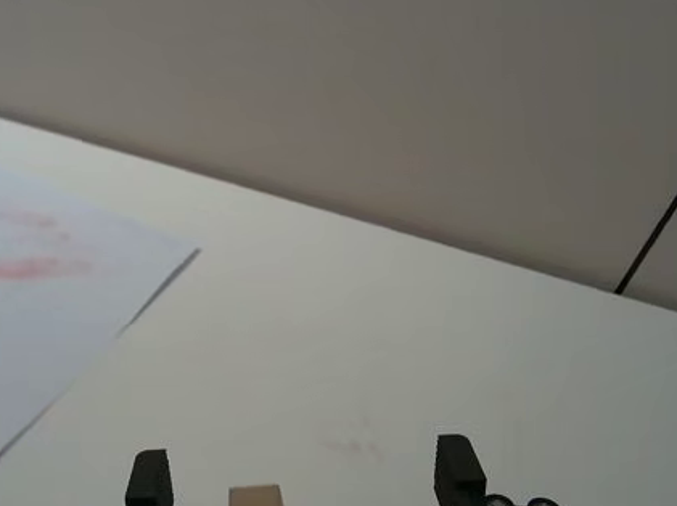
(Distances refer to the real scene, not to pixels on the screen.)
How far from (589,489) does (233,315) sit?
0.674ft

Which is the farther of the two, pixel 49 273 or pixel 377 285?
pixel 377 285

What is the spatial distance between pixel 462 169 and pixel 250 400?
0.222 meters

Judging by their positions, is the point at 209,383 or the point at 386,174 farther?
the point at 386,174

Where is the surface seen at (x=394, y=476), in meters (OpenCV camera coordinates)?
(0.027, 0.106, 0.296)

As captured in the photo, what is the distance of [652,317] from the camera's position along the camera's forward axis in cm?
43.1

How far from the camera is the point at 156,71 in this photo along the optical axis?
0.439m

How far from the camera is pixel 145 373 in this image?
1.025ft

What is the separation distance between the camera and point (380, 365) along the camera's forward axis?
349mm

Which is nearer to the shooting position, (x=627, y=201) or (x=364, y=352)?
(x=364, y=352)

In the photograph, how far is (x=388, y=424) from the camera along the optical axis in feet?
1.046

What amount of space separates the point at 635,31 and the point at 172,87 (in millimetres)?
290

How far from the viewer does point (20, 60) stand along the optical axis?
1.487 feet

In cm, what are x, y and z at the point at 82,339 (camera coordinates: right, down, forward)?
(-13.5, 4.6, 32.1)

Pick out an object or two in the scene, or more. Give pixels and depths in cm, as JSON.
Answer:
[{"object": "pale desk", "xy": [449, 349], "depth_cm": 36.9}]

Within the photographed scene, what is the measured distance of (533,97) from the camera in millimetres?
403

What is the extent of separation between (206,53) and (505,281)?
25.0 cm

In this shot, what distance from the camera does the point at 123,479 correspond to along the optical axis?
26.8cm
